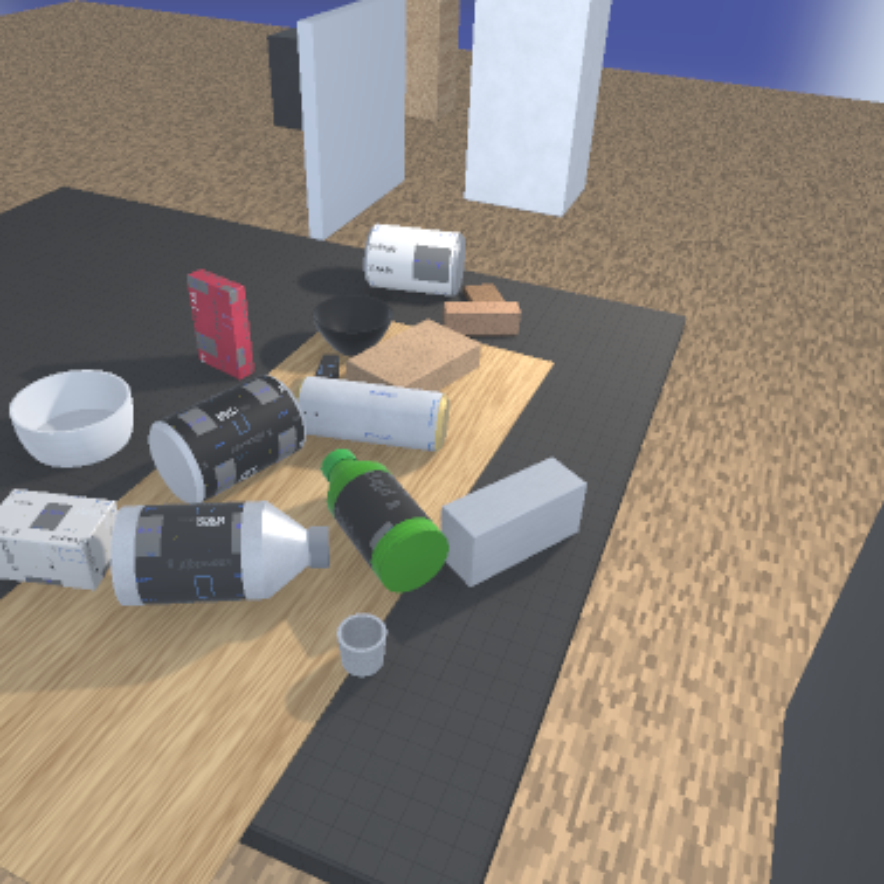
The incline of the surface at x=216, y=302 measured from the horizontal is 89°.
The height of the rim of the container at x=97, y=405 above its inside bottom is 3.8 centimeters.
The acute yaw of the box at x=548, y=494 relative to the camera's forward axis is 53°.
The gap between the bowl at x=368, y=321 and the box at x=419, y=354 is 1.0 centimeters.
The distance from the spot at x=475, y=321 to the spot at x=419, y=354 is 11.2 centimeters.
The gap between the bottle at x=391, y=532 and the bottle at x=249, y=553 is 1.6 centimeters.
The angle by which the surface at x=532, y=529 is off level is 90°.
